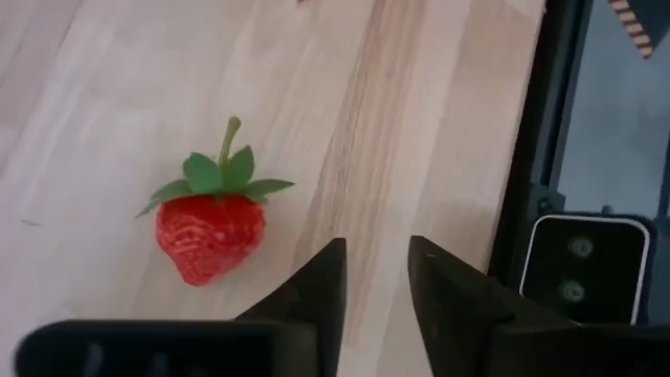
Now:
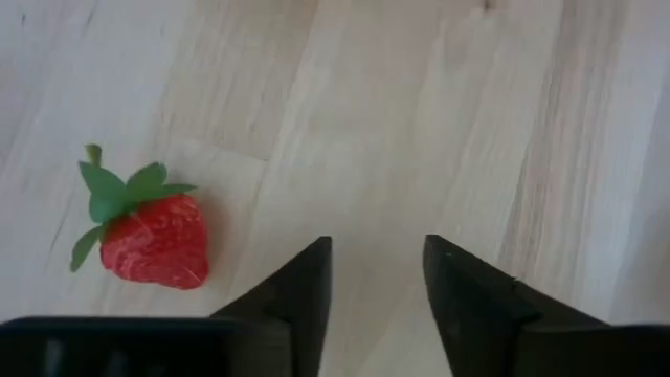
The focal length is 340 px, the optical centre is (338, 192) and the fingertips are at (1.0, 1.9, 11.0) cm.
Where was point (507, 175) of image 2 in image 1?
[310, 165]
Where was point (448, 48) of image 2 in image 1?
[257, 36]
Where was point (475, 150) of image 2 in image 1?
[280, 138]
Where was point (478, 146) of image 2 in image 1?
[283, 134]
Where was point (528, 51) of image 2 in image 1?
[336, 50]
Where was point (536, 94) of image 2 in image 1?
[342, 91]
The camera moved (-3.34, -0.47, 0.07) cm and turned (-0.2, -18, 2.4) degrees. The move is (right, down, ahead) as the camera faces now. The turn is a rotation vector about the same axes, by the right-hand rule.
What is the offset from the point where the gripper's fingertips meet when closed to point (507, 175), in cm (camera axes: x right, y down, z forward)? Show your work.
In image 1: (310, 165)
Lens distortion: small
Without the rotation = (310, 165) rotated by (0.2, 18, -2.4) degrees = (417, 162)
Shift in x = 417 - 507 = -90 px
Pixels from centre = 417 - 338 = 79 px
Depth = (focal length * move right - pixels from centre * move ahead) / shift = (340 * (-3.34) - 79 * 0.07) / (-90) = (-1135.6 - 5.53) / (-90) = -1141.13 / (-90) = 12.7 cm
Right of the camera = (x - centre x) * depth / focal length = (507 - 338) * 12.7 / 340 = 6.3 cm
Down from the camera = (y - centre y) * depth / focal length = (175 - 192) * 12.7 / 340 = -0.6 cm
From the fingertips = (right, down, depth) - fingertips = (6.3, -0.6, 12.7) - (1.0, 1.9, 11.0) = (5.3, -2.5, 1.7) cm
Would the fingertips close on that exact spot? no
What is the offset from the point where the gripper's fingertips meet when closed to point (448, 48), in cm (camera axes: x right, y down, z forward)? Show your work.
In image 1: (257, 36)
Lens distortion: small
Without the rotation = (257, 36) rotated by (0.2, 18, -2.4) degrees = (359, 40)
Shift in x = 359 - 448 = -89 px
Pixels from centre = 359 - 338 = 21 px
Depth = (focal length * move right - pixels from centre * move ahead) / shift = (340 * (-3.34) - 21 * 0.07) / (-89) = (-1135.6 - 1.47) / (-89) = -1137.07 / (-89) = 12.8 cm
Right of the camera = (x - centre x) * depth / focal length = (448 - 338) * 12.8 / 340 = 4.1 cm
Down from the camera = (y - centre y) * depth / focal length = (48 - 192) * 12.8 / 340 = -5.4 cm
From the fingertips = (right, down, depth) - fingertips = (4.1, -5.4, 12.8) - (1.0, 1.9, 11.0) = (3.1, -7.3, 1.8) cm
Would the fingertips close on that exact spot? no
